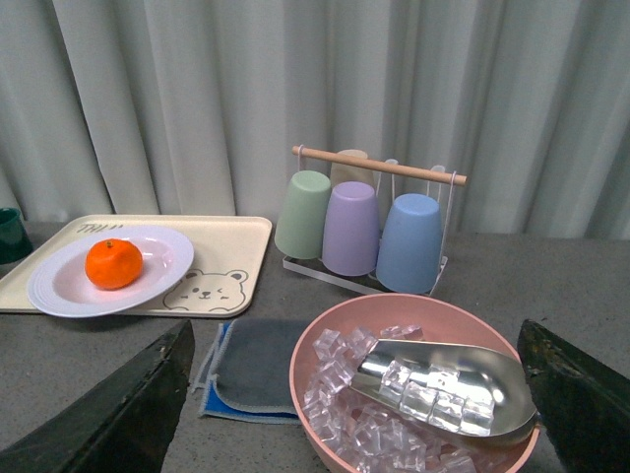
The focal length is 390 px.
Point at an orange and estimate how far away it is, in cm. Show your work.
Location: (113, 262)
Edge pixels: (114, 238), (114, 290)
Size in pixels = 290 − 238 = 52 px
Real size ≈ 7.4 cm
Distance from the camera = focal length × real size ÷ size in pixels = 390 × 7.4 ÷ 52 = 55.5 cm
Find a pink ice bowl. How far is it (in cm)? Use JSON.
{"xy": [325, 340], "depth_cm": 37.8}
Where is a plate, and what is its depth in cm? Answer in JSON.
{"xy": [54, 286], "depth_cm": 54.4}
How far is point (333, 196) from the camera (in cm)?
49.2
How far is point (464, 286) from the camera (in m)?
0.587
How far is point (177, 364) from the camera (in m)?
0.089
